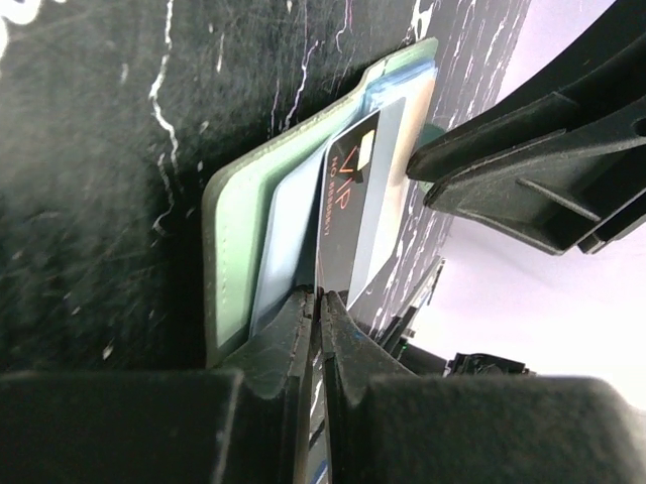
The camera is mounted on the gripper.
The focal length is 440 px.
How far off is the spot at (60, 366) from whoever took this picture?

6.9 cm

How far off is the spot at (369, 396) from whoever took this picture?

3.3 cm

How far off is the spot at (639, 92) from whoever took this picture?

17.4 cm

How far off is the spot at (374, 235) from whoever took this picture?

18.5 cm

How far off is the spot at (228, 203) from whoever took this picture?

8.6 cm

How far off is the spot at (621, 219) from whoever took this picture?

19.5 cm

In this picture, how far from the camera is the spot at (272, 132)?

10.2 cm

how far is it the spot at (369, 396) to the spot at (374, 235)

15.4 cm

